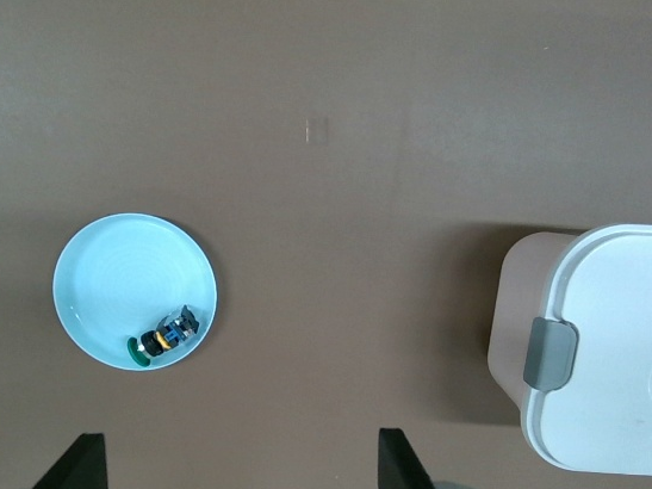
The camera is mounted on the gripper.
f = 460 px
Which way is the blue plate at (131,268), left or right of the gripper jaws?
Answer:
Left.
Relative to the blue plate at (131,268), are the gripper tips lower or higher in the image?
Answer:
Lower.
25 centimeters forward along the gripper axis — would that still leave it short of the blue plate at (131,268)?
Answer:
Yes.
